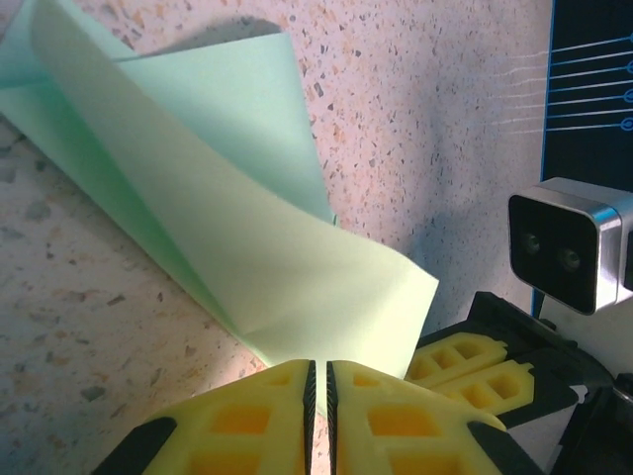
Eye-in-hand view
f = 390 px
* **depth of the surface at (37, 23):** 6.0 centimetres
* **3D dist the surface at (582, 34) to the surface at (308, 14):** 59.9 centimetres
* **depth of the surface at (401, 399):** 7.0 centimetres
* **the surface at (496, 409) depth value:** 12.7 centimetres
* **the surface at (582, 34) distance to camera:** 52.9 centimetres
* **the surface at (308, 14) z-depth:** 11.2 centimetres
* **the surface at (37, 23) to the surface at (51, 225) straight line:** 3.2 centimetres
